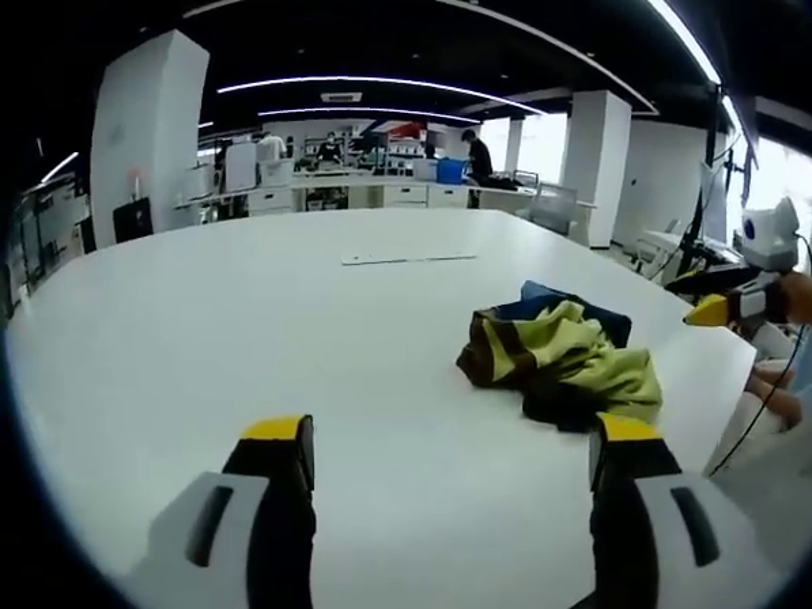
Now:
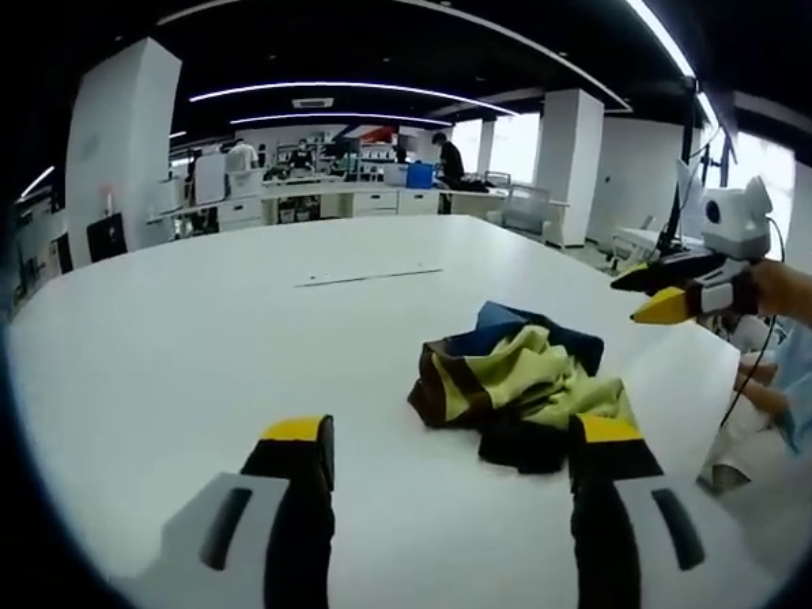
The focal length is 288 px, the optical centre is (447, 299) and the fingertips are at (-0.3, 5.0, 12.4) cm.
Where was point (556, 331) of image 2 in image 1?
[590, 308]
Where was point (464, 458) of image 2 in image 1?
[509, 415]
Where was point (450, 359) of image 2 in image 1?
[501, 323]
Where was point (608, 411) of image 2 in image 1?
[637, 376]
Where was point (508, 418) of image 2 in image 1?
[549, 378]
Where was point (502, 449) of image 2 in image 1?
[543, 409]
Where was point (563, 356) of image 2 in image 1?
[598, 327]
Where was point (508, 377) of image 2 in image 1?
[549, 341]
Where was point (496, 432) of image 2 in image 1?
[538, 393]
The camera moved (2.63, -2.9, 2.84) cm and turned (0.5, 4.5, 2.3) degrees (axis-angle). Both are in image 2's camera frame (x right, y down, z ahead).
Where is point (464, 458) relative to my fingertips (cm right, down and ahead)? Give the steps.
Match in image 1: (509, 415)
Lens distortion: too large to triangulate
Depth by eye ≈ 21.9 cm
Right of the camera ≈ 1.4 cm
Down from the camera ≈ 13.6 cm
From the fingertips = (right, down, depth) - fingertips = (1.4, 13.6, 21.9) - (-0.3, 5.0, 12.4) = (1.7, 8.6, 9.5) cm
Would closing now pinch that exact spot? no
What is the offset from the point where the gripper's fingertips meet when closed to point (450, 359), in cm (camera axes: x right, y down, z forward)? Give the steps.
Match in image 1: (501, 323)
Lens distortion: small
Without the rotation = (501, 323) rotated by (-0.5, -4.5, -2.3) degrees = (479, 324)
Parallax in y = 324 - 359 = -35 px
Pixels from centre = 324 - 299 = 25 px
Depth = (focal length × move down - pixels from centre × move ahead) / parallax = (288 × (-2.9) - 25 × 2.84) / (-35) = (-835.2 - 71) / (-35) = -906.2 / (-35) = 25.9 cm
Right of the camera = (x - centre x) × depth / focal length = (450 - 447) × 25.9 / 288 = 0.3 cm
Down from the camera = (y - centre y) × depth / focal length = (359 - 299) × 25.9 / 288 = 5.4 cm
From the fingertips = (right, down, depth) - fingertips = (0.3, 5.4, 25.9) - (-0.3, 5.0, 12.4) = (0.6, 0.4, 13.5) cm
Would closing now pinch that exact spot? no
